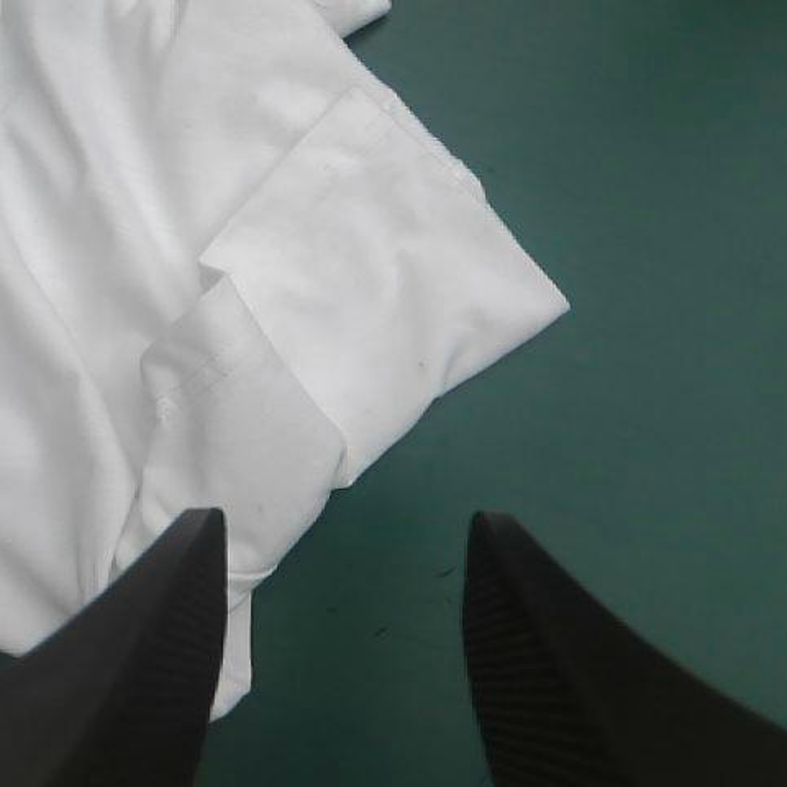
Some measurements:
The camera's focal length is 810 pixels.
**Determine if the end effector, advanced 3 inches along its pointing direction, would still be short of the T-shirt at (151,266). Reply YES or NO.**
YES.

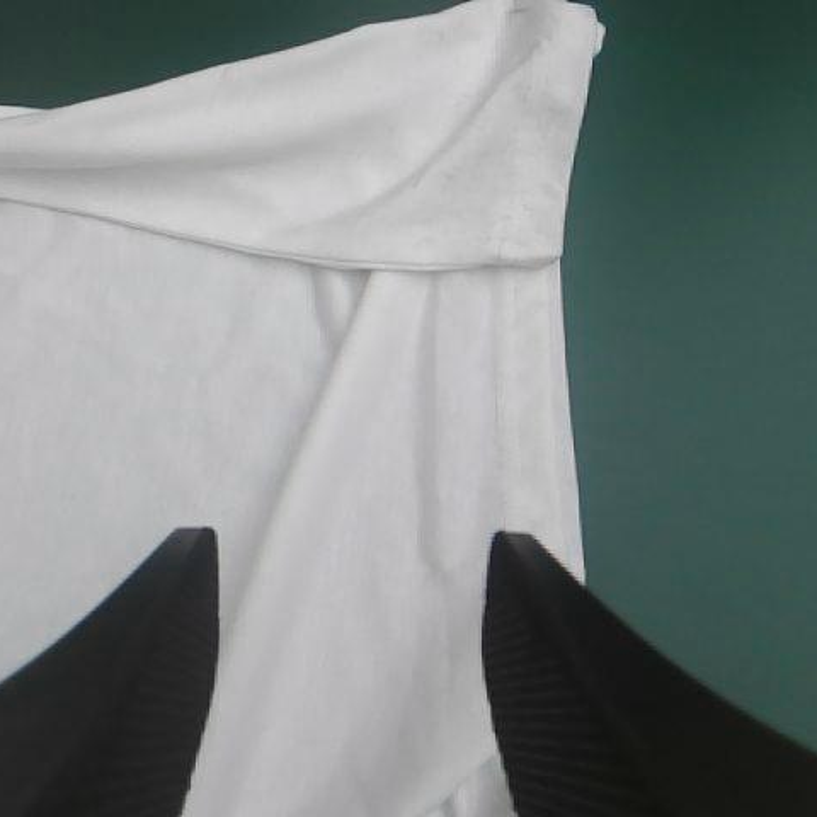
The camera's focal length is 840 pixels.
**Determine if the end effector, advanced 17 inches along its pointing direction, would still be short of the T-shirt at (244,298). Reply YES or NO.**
NO.

